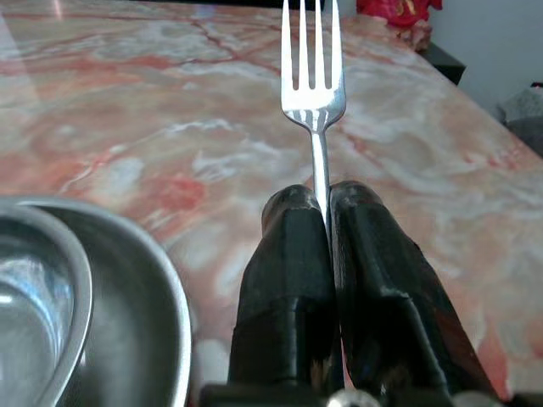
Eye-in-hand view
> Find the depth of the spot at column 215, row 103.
35.9 centimetres
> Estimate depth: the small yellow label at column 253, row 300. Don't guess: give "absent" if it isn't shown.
absent
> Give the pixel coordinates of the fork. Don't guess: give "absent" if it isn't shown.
column 313, row 100
